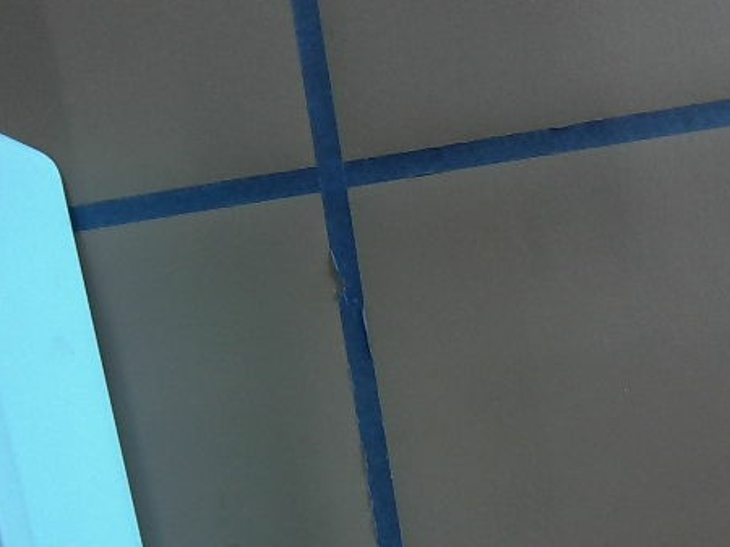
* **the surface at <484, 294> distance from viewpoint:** 291 millimeters
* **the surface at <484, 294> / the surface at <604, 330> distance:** 49 millimeters
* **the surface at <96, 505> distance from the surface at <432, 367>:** 131 millimeters
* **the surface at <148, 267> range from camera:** 298 millimeters
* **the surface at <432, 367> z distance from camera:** 294 millimeters
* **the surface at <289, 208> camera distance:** 294 millimeters
